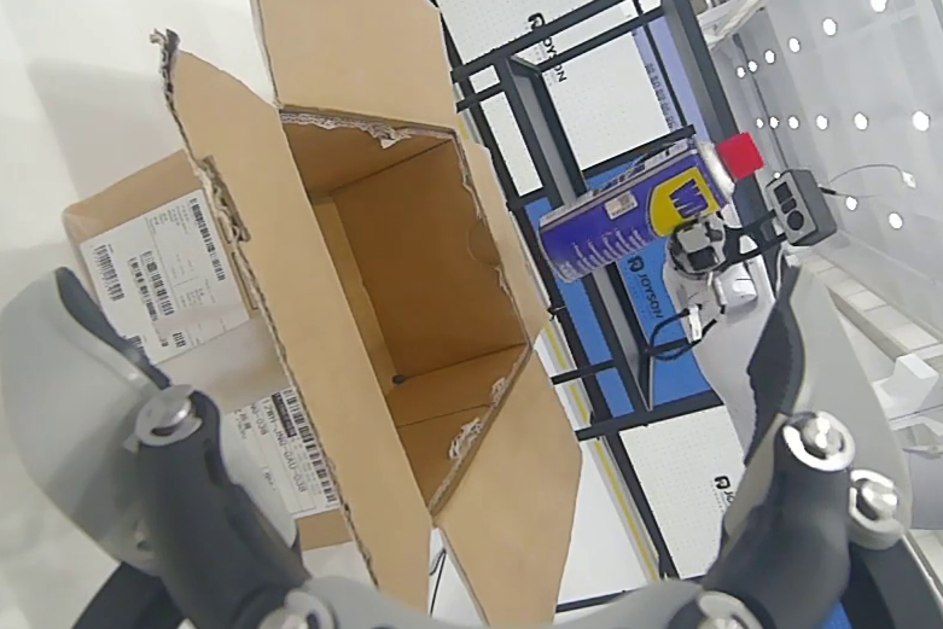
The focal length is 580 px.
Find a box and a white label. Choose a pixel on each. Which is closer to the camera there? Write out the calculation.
Box: pixel (374, 251), depth ≈ 62.0 cm
White label: pixel (159, 273), depth ≈ 31.7 cm
Comparison: 31.7 < 62.0
Closer to the camera: white label
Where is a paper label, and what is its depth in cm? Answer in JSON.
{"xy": [278, 437], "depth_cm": 27.6}
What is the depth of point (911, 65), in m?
4.915
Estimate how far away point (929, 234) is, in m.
5.437
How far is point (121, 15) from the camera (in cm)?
42.7
